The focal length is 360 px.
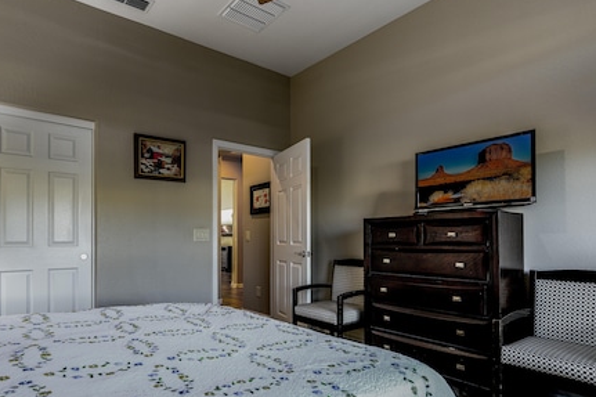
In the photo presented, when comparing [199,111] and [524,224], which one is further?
[199,111]

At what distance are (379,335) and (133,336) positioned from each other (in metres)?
2.00

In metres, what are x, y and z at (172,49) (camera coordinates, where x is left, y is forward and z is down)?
(1.30, 3.66, -1.50)

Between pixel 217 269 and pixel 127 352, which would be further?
pixel 217 269

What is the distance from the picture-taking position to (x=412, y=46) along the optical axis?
11.7 feet

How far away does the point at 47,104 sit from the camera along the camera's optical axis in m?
2.81

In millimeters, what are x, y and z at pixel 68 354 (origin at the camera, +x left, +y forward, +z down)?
(825, 1146, 560)

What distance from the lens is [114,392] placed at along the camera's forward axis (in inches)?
34.6

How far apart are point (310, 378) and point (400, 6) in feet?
11.2

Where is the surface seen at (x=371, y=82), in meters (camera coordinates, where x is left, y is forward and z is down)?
(-0.69, 3.87, -1.13)

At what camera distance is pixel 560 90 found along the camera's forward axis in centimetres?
274

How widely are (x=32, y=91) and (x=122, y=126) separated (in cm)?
74

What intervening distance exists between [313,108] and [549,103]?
7.56 ft

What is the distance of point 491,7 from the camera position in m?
3.12

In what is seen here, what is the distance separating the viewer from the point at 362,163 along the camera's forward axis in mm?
3848

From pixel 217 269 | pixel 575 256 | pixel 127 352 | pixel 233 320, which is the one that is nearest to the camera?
pixel 127 352

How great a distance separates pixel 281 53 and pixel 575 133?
2.75m

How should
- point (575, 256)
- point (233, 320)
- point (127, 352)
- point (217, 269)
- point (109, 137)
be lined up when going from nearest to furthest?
point (127, 352) < point (233, 320) < point (575, 256) < point (109, 137) < point (217, 269)

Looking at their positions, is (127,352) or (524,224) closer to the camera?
(127,352)

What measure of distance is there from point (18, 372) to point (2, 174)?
227cm

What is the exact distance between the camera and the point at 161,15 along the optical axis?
337cm

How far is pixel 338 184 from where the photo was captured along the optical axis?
4062 mm

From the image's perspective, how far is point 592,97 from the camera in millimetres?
2619
